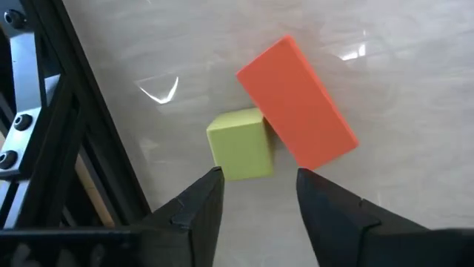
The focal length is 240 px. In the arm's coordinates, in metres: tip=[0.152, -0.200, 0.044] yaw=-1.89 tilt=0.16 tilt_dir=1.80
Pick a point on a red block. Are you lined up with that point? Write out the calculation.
Red block: at (298, 103)
Going straight down, the gripper lands at: (262, 165)
Gap right in the picture ≈ 0.016 m
Gap up in the picture ≈ 0.028 m
Picture right, in the arm's axes = (cos(yaw), sin(yaw)) = (cos(-1.89), sin(-1.89)) = (-0.314, -0.949)
Picture up, in the arm's axes = (-sin(yaw), cos(yaw)) = (0.949, -0.314)
Move = gap right × picture right + gap up × picture up = 0.016 × (-0.314, -0.949) + 0.028 × (0.949, -0.314) = (0.022, -0.024) m
Goal = tip + move = (0.152, -0.200) + (0.022, -0.024) = (0.174, -0.224) m
Distance to move = √(0.022² + (-0.024)²) = 0.033 m
Lined up (within 0.02 m)? 0.033 ≥ 0.02, so no
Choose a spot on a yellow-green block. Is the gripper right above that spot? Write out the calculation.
Yellow-green block: at (240, 144)
Going straight down, the gripper lands at: (262, 165)
Gap right in the picture ≈ -0.011 m
Gap up in the picture ≈ 0.009 m
Picture right, in the arm's axes = (cos(yaw), sin(yaw)) = (cos(-1.89), sin(-1.89)) = (-0.314, -0.949)
Picture up, in the arm's axes = (-sin(yaw), cos(yaw)) = (0.949, -0.314)
Move = gap right × picture right + gap up × picture up = -0.011 × (-0.314, -0.949) + 0.009 × (0.949, -0.314) = (0.012, 0.008) m
Goal = tip + move = (0.152, -0.200) + (0.012, 0.008) = (0.164, -0.192) m
Distance to move = √(0.012² + 0.008²) = 0.014 m
Lined up (within 0.02 m)? 0.014 < 0.02, so yes
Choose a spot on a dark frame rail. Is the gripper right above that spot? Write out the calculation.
Dark frame rail: at (44, 133)
Going straight down, the gripper lands at: (262, 165)
Gap right in the picture ≈ -0.114 m
Gap up in the picture ≈ 0.013 m
Picture right, in the arm's axes = (cos(yaw), sin(yaw)) = (cos(-1.89), sin(-1.89)) = (-0.314, -0.949)
Picture up, in the arm's axes = (-sin(yaw), cos(yaw)) = (0.949, -0.314)
Move = gap right × picture right + gap up × picture up = -0.114 × (-0.314, -0.949) + 0.013 × (0.949, -0.314) = (0.048, 0.104) m
Goal = tip + move = (0.152, -0.200) + (0.048, 0.104) = (0.200, -0.096) m
Distance to move = √(0.048² + 0.104²) = 0.115 m
Lined up (within 0.02 m)? 0.115 ≥ 0.02, so no
